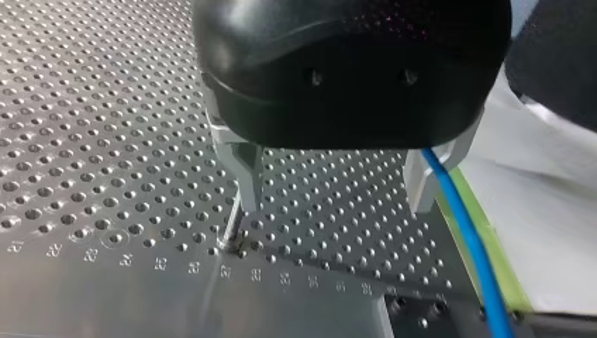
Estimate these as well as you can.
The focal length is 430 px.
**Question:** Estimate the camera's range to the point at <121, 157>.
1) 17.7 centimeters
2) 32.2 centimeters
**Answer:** 2) 32.2 centimeters

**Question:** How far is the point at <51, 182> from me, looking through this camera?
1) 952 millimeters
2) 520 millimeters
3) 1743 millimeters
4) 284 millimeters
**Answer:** 4) 284 millimeters

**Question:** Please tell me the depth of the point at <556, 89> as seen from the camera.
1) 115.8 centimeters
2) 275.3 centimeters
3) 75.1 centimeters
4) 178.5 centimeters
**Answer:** 3) 75.1 centimeters

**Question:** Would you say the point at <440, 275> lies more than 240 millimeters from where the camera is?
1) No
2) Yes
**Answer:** 2) Yes

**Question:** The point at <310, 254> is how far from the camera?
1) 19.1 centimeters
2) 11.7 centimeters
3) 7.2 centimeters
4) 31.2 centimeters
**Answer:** 4) 31.2 centimeters

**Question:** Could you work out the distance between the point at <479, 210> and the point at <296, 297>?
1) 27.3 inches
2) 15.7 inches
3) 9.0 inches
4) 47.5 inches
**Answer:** 3) 9.0 inches

